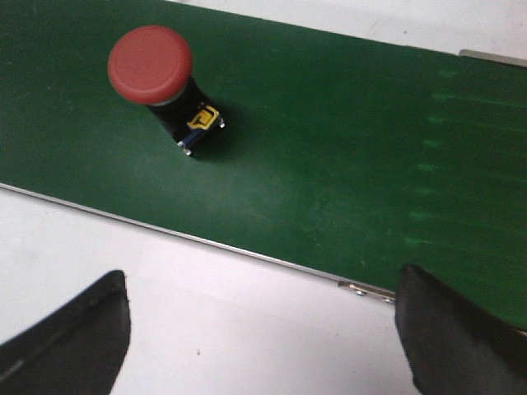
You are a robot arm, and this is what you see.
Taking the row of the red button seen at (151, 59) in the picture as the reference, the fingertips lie below it.
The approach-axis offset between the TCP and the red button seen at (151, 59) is 81 mm.
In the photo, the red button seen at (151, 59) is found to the left of the gripper.
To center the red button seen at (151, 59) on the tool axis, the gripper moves 50 mm left and 61 mm up.
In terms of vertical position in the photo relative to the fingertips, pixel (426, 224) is further up.
